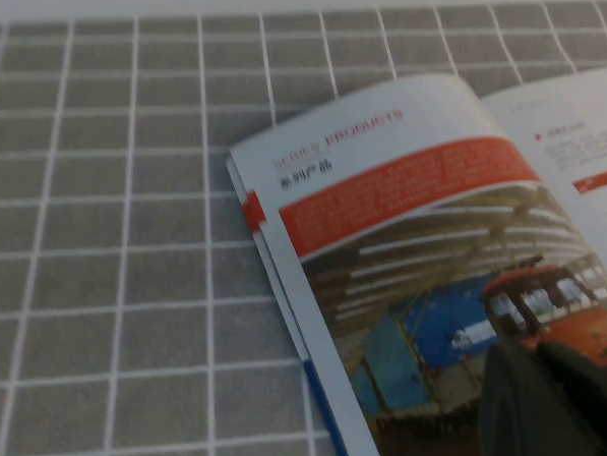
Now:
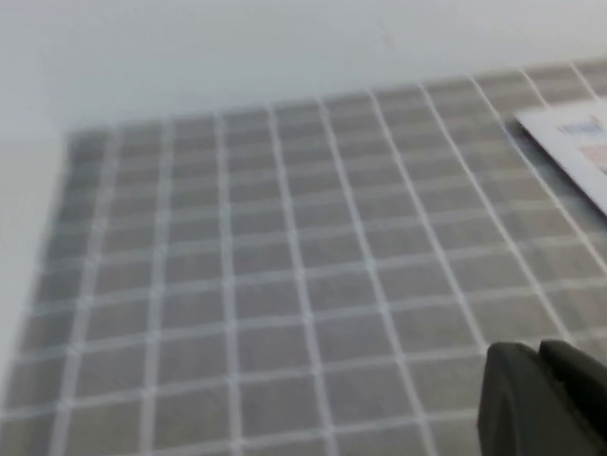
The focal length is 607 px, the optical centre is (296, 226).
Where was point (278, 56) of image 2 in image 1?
out of view
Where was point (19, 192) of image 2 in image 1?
out of view
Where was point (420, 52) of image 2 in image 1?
out of view
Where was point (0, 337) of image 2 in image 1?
out of view
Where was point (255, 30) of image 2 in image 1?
out of view
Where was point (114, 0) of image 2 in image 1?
out of view
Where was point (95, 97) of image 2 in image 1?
out of view
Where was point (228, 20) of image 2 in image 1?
out of view
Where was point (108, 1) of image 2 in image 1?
out of view
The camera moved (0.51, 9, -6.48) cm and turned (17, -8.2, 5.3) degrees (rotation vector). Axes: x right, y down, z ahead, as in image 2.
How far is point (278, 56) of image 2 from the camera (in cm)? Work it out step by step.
Match in image 1: out of view, so can't triangulate
Estimated depth ≈ 55.5 cm
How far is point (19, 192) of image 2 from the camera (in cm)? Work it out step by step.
Match in image 1: out of view, so can't triangulate
Estimated depth ≈ 51.9 cm
